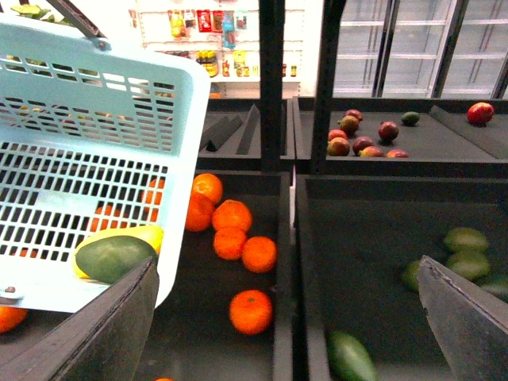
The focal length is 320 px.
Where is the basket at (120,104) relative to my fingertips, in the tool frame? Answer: left by 0.191m, then down by 0.038m, then forward by 0.353m
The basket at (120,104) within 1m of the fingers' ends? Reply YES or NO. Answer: YES
